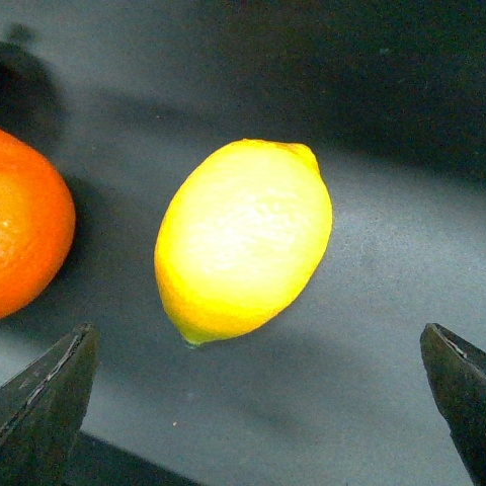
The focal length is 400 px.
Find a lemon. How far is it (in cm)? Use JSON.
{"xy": [243, 238], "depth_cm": 13.4}
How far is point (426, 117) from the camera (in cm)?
19.4
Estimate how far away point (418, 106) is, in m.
0.195
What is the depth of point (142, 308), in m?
0.205
